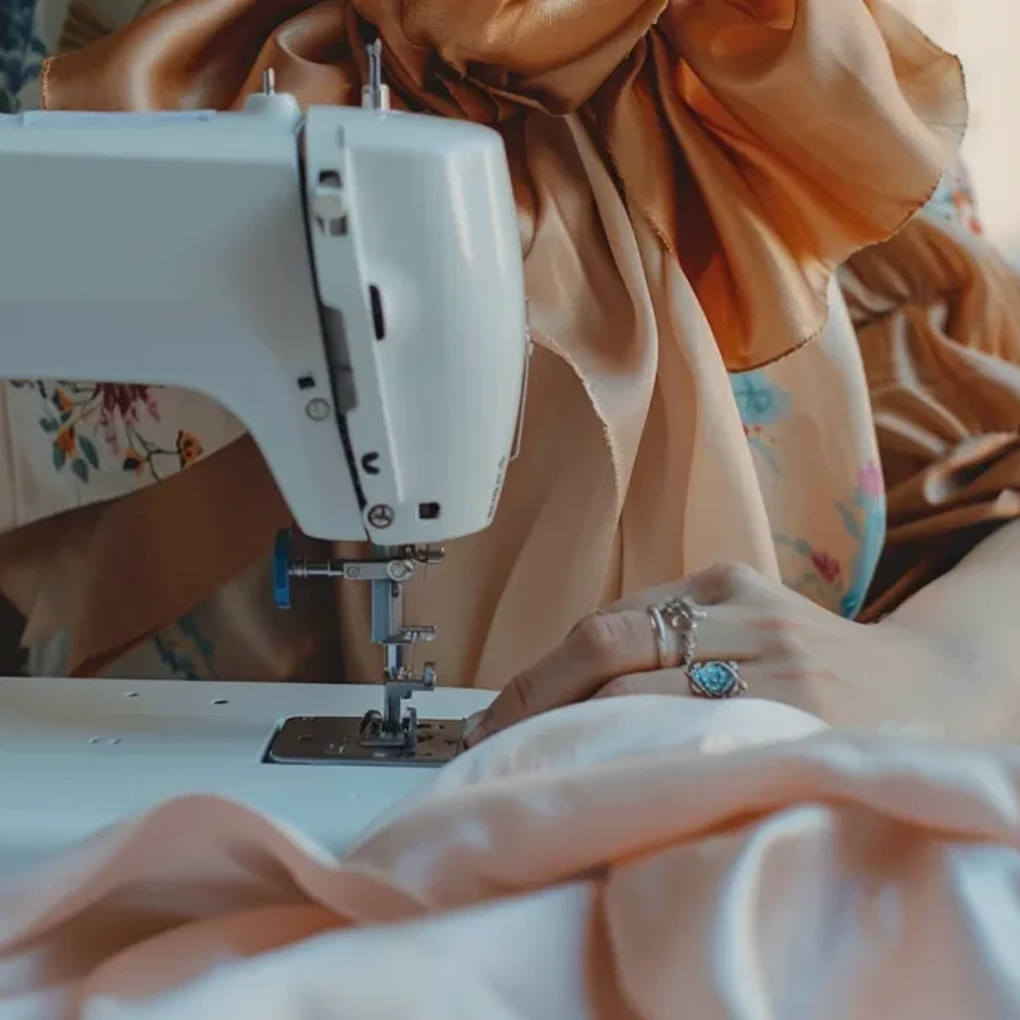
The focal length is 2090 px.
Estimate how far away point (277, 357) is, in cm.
72.0
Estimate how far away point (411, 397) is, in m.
0.721
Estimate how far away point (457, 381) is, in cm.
72.2
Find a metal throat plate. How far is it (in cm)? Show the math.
Pixel: (350, 747)
Opposite edges: (271, 742), (460, 744)
Size in the image = sqrt((460 - 271)^2 + (744 - 742)^2) = 189 px
Actual size: about 7.0 cm
Distance = focal length * actual size / size in the image = 2090 * 7.0 / 189 = 77.4 cm
